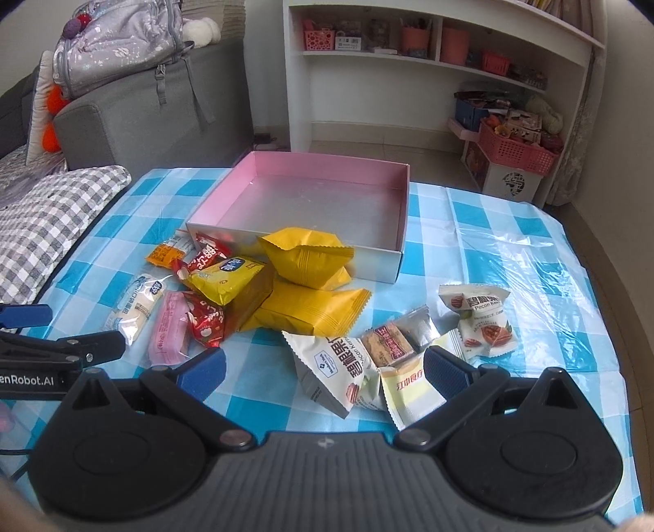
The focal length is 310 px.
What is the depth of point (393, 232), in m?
0.377
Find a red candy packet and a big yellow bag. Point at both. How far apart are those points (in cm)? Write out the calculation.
Red candy packet: at (205, 316), depth ≈ 26.5 cm
Big yellow bag: at (307, 257), depth ≈ 22.7 cm
Difference in the image plane ≈ 11.0 cm
Depth difference = 26.5 - 22.7 = 3.8 cm
Straight-line distance = √(difference in the image plane² + depth difference²) = √(11.0² + 3.8²) = 11.6 cm
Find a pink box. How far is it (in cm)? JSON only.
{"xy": [352, 198], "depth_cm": 42.8}
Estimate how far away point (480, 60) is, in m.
0.825
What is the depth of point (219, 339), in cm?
27.6
